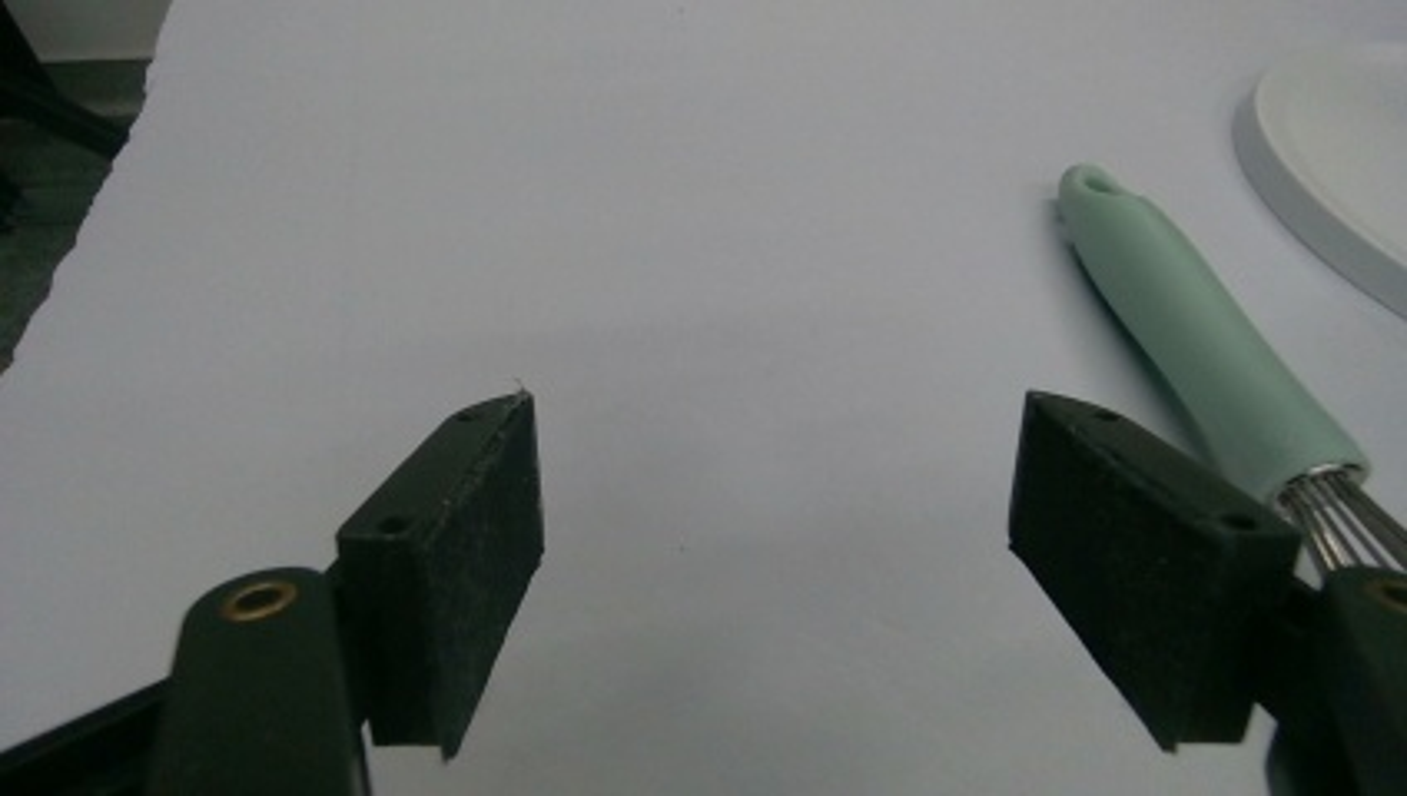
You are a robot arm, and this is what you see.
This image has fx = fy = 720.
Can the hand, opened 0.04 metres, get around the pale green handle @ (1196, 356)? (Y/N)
Y
